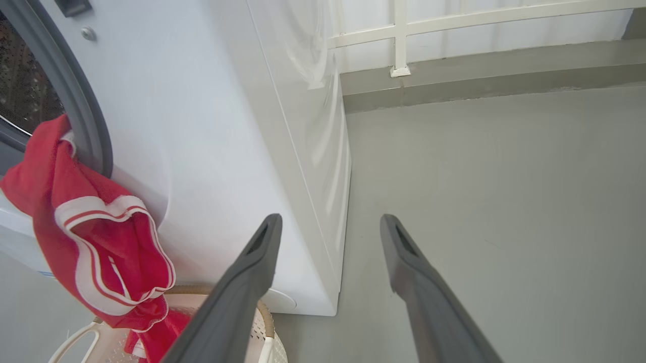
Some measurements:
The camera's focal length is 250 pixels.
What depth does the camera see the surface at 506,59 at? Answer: Approximately 854 millimeters.
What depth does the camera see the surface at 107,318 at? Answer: Approximately 245 millimeters.
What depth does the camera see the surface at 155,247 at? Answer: Approximately 272 millimeters.
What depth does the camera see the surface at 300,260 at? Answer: Approximately 283 millimeters.
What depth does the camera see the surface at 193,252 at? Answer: Approximately 298 millimeters.
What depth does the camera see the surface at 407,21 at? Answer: Approximately 835 millimeters.
